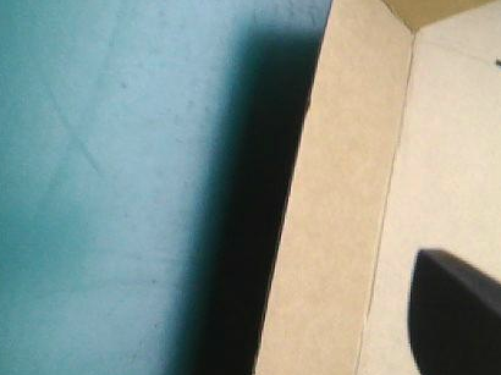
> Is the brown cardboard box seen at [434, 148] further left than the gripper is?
no
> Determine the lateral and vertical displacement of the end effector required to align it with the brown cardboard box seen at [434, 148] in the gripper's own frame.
right by 14.5cm, down by 5.3cm
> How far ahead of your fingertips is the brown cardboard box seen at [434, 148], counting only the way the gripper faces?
approx. 22.0cm
